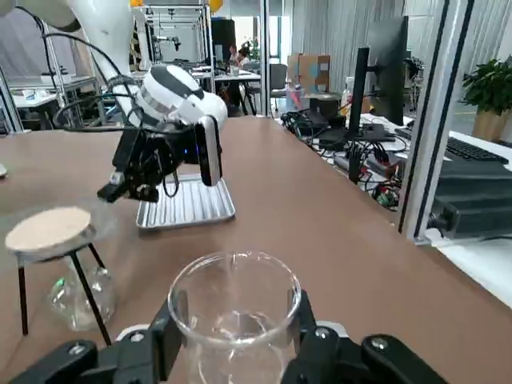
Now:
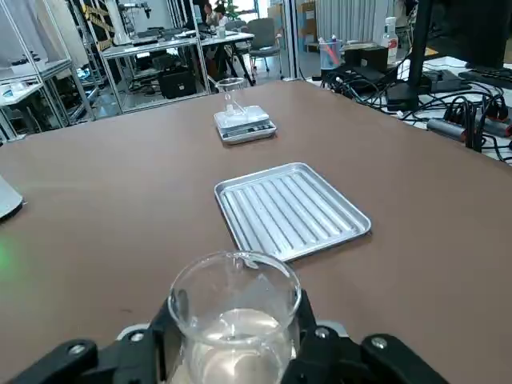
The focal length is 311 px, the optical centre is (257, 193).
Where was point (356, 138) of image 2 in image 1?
[275, 163]
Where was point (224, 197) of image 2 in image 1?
hidden
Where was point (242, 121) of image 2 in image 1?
hidden
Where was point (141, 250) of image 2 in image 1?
hidden
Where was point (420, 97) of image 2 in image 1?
[350, 142]
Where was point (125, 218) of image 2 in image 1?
[74, 193]
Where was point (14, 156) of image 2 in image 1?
[12, 145]
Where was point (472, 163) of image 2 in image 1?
[342, 189]
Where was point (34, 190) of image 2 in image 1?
[18, 168]
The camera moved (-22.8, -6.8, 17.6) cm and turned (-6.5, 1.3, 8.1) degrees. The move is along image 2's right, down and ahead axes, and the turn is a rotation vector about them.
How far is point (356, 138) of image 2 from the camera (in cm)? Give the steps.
Same point in image 1: (275, 163)
Lens distortion: small
Without the rotation = (275, 163) rotated by (6.5, -1.3, -8.1) degrees = (261, 125)
Parallax in x = 261 − 356 = -95 px
Pixels from centre = 261 − 257 = 4 px
Depth = (focal length × move right − pixels from centre × move ahead) / parallax = (311 × (-22.8) − 4 × 17.6) / (-95) = (-7090.8 − 70.4) / (-95) = -7161.2 / (-95) = 75.4 cm
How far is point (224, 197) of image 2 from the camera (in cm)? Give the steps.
Same point in image 1: hidden, so can't triangulate
Depth ≈ 58.9 cm
